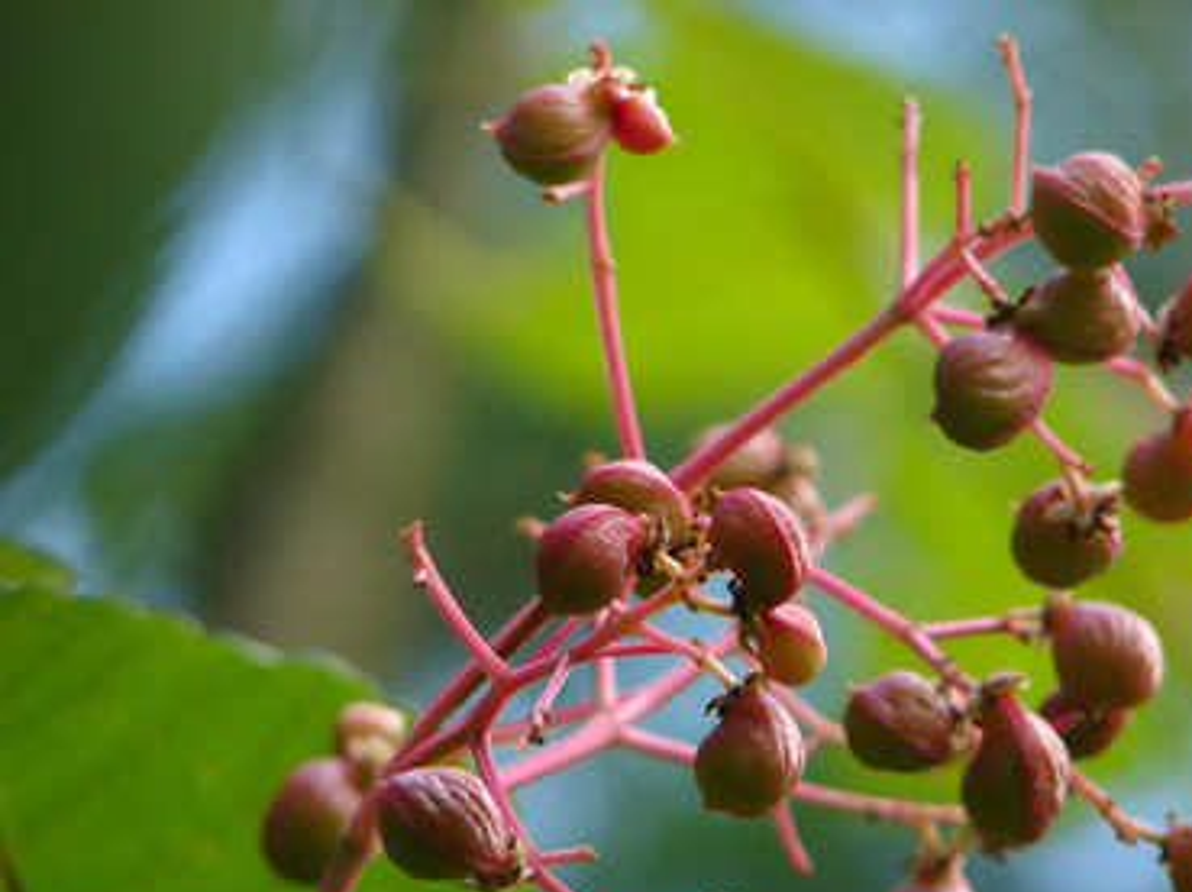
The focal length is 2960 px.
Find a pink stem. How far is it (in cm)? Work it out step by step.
Position in the image: (612, 321)
Edge pixels: (599, 163), (631, 457)
Span in pixels = √((631 - 599)² + (457 - 163)²) = 296 px
True span ≈ 1.8 cm
Depth = focal length × true span / span in pixels = 2960 × 1.8 / 296 = 18.0 cm
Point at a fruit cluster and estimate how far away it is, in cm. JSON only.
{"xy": [770, 622], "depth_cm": 16.3}
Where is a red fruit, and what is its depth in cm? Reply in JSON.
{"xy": [1015, 774], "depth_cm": 16.6}
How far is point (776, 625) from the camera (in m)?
0.163
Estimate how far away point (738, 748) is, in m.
0.160
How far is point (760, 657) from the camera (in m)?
0.163
